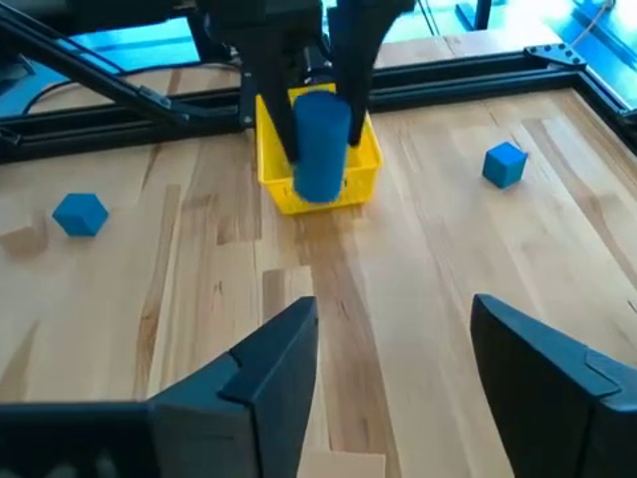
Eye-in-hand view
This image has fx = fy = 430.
Set the gripper width for the blue cylinder: how wide is it in millimeters? Roughly is fine. Answer in a sentence.
Answer: That'd be about 26 millimetres.
Compute the real length of the blue cylinder. Use millimeters. Roughly is fine. Tell me briefly.
Answer: Roughly 63 millimetres.
Please compare the blue cylinder and the plain wooden block @ (21, 223) and say which is nearer to the camera. Answer in a sentence.
Answer: The closer one is the blue cylinder.
Length of the straight line joining the plain wooden block @ (21, 223) and the blue cylinder @ (321, 110) in millimeters? Roughly is fine. Tell me briefly.
Answer: Close to 383 millimetres.
